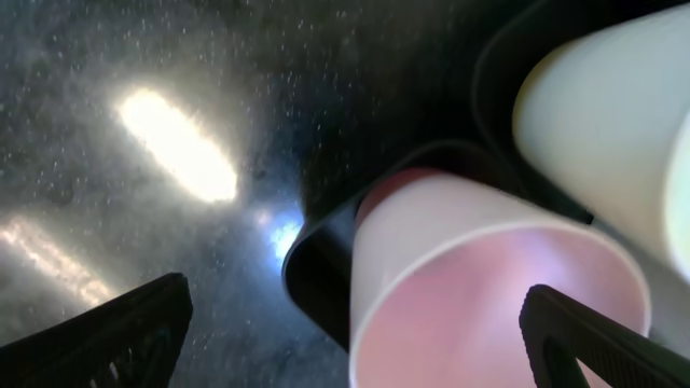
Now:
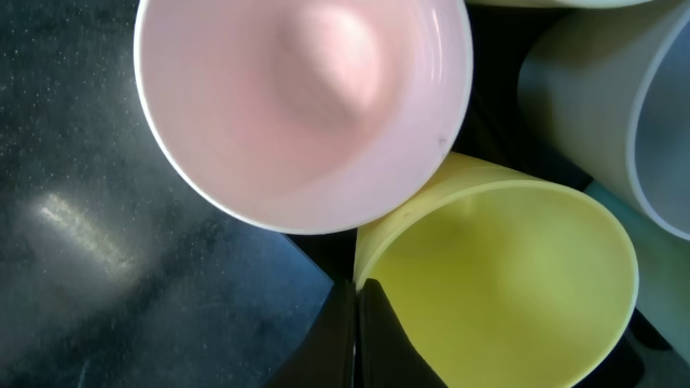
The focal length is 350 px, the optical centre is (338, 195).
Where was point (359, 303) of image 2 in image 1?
on the gripper
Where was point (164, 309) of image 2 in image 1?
out of view
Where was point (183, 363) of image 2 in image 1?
out of view
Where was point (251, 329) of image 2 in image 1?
out of view
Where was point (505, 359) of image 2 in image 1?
out of view
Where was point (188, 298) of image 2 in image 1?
out of view
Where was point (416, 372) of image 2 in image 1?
on the gripper
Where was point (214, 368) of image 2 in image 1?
out of view
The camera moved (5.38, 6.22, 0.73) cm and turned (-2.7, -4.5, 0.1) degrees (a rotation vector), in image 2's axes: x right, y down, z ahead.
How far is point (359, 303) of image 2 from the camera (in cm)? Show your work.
Match in image 1: it moves with the camera, so can't triangulate
Depth by eye ≈ 8.6 cm
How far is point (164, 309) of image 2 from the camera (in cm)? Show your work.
Match in image 1: out of view, so can't triangulate
Depth by eye ≈ 20.8 cm
